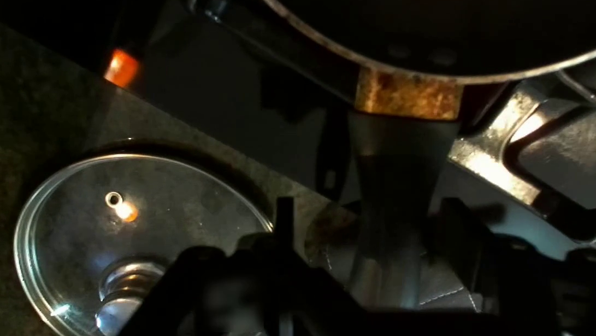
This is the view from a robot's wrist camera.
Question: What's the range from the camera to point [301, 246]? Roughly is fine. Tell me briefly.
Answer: I'd say 28 cm.

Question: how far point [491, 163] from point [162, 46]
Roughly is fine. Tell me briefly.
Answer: roughly 20 cm

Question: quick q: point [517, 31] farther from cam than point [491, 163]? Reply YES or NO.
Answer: NO.

